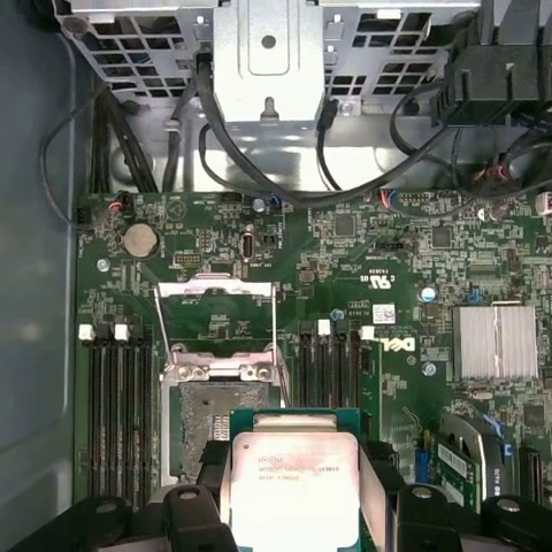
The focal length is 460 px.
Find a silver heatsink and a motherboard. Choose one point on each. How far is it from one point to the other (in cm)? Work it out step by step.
Silver heatsink: at (495, 336), depth ≈ 25.9 cm
Motherboard: at (418, 319), depth ≈ 27.2 cm
Difference across the image ≈ 4.1 cm
Depth difference = 27.2 − 25.9 = 1.3 cm
Distance = √(difference across the image² + depth difference²) = √(4.1² + 1.3²) = 4.3 cm
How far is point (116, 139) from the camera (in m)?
0.297
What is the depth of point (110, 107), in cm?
28.5
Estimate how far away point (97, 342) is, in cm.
26.4
